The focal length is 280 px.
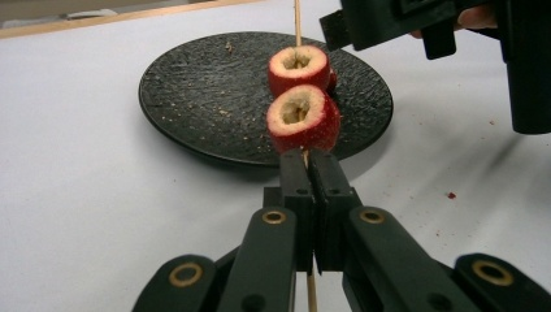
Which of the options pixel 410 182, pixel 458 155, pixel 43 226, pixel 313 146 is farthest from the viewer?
pixel 458 155

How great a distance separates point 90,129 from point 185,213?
0.112 m

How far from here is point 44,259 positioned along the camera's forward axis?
0.140 m

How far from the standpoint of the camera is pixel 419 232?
0.170 m

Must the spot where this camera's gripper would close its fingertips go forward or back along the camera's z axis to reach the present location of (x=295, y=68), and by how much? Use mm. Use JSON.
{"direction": "forward", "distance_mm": 52}

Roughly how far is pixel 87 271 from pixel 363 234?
0.459ft

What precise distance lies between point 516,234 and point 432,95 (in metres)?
0.162

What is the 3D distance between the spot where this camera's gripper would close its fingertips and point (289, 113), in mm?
40

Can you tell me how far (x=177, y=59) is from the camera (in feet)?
0.852

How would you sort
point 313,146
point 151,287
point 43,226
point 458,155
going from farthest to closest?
point 458,155 > point 43,226 > point 313,146 > point 151,287

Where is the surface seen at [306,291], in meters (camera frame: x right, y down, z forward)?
(0.015, 0.067, 0.139)

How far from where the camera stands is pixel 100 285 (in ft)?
0.439

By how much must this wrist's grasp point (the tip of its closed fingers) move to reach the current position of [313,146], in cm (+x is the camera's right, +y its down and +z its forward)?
(0.8, -1.2, 1.4)

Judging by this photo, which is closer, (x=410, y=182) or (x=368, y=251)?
(x=368, y=251)

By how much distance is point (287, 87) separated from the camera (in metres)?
0.157

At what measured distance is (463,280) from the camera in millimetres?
55

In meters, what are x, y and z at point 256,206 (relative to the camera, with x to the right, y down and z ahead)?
(-0.012, 0.031, 0.174)

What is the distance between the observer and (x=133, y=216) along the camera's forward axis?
16.1cm

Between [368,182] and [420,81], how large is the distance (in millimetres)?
182

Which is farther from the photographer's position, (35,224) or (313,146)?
(35,224)

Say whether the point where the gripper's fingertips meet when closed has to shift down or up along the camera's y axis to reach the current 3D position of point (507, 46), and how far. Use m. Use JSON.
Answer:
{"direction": "up", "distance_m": 0.068}

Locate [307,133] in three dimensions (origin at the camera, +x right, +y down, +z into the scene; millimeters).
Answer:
(14, -10, 125)

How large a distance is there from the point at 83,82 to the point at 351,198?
0.912 feet

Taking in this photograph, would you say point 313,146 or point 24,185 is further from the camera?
point 24,185

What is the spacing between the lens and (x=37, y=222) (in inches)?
6.04

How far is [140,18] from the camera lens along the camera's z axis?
1.246ft

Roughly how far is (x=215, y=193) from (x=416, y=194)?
5.32 inches
